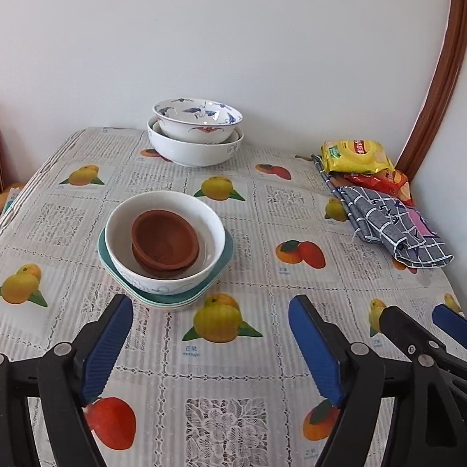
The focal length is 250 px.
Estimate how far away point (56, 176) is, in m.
0.401
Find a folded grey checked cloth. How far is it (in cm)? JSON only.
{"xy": [392, 225], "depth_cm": 36.2}
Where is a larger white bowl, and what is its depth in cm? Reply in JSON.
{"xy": [195, 151], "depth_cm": 42.2}
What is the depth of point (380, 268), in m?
0.367
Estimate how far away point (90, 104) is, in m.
0.523
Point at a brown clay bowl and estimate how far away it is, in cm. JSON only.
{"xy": [165, 243], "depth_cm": 26.1}
